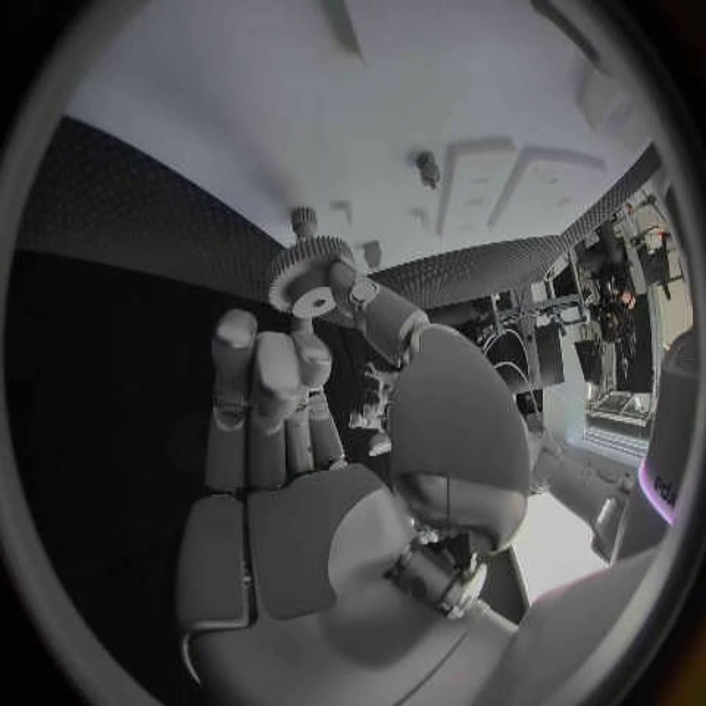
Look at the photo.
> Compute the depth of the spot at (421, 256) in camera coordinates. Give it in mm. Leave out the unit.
260
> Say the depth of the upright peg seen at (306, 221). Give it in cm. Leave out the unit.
14.3
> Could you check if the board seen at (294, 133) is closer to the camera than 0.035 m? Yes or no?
no
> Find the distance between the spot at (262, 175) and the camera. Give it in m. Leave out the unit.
0.106
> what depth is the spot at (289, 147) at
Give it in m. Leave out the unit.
0.092
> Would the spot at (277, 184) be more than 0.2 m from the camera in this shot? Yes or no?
no
